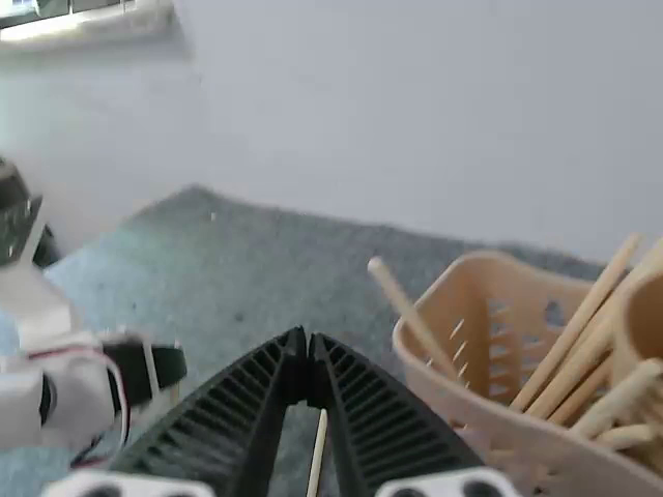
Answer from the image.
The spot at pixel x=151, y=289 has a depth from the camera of 56.2cm.
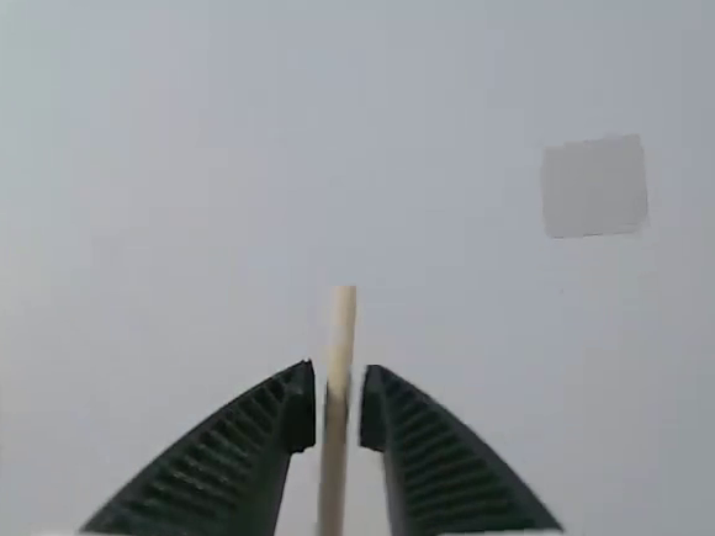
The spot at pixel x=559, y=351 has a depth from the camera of 33.3cm.
